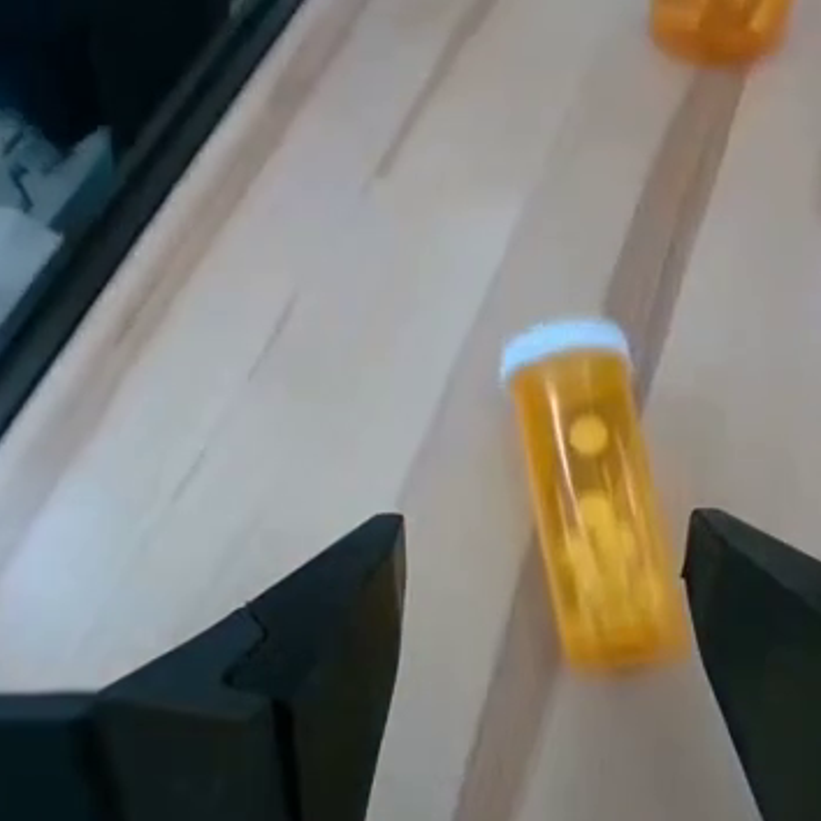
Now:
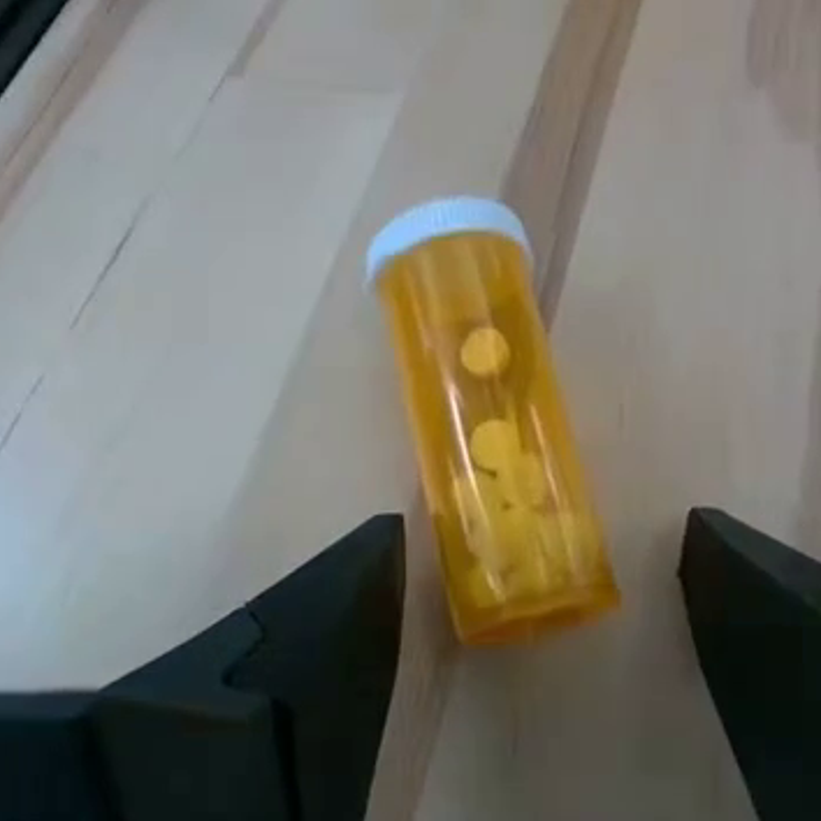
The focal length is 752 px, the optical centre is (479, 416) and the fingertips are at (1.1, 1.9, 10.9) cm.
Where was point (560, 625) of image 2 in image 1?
[640, 654]
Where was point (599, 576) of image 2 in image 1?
[672, 619]
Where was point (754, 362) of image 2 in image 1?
[806, 462]
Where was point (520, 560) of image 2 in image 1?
[612, 602]
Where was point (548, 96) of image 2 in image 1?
[644, 217]
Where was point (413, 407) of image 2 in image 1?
[535, 482]
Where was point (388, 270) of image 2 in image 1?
[519, 374]
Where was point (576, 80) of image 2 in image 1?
[669, 204]
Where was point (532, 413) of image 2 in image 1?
[627, 489]
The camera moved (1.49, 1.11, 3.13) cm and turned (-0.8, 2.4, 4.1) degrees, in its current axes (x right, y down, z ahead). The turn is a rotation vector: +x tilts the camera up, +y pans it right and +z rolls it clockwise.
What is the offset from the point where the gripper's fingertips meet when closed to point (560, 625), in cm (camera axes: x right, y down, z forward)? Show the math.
In image 1: (640, 654)
Lens distortion: small
Corrected for the turn = (640, 654) rotated by (0.8, -2.4, -4.1) degrees = (623, 630)
Shift in x = 623 − 560 = 63 px
Pixels from centre = 623 − 479 = 144 px
Depth = (focal length × move right − pixels from centre × move ahead) / shift = (752 × 1.49 − 144 × 3.13) / 63 = (1120.48 − 450.72) / 63 = 669.76 / 63 = 10.6 cm
Right of the camera = (x − centre x) × depth / focal length = (560 − 479) × 10.6 / 752 = 1.1 cm
Down from the camera = (y − centre y) × depth / focal length = (625 − 416) × 10.6 / 752 = 2.9 cm
From the fingertips = (right, down, depth) − fingertips = (1.1, 2.9, 10.6) − (1.1, 1.9, 10.9) = (0.0, 1.0, -0.3) cm
Is that point where the fingertips would close? yes
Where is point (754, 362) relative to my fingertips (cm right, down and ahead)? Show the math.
In image 1: (806, 462)
Lens distortion: small
Corrected for the turn = (806, 462) rotated by (0.8, -2.4, -4.1) degrees = (771, 429)
Shift in y = 429 − 362 = 67 px
Pixels from centre = 429 − 416 = 13 px
Depth = (focal length × move down − pixels from centre × move ahead) / shift = (752 × 1.11 − 13 × 3.13) / 67 = (834.72 − 40.69) / 67 = 794.03 / 67 = 11.9 cm
Right of the camera = (x − centre x) × depth / focal length = (754 − 479) × 11.9 / 752 = 4.4 cm
Down from the camera = (y − centre y) × depth / focal length = (362 − 416) × 11.9 / 752 = -0.9 cm
From the fingertips = (right, down, depth) − fingertips = (4.4, -0.9, 11.9) − (1.1, 1.9, 10.9) = (3.3, -2.8, 1.0) cm
Is that point where the fingertips would close? no
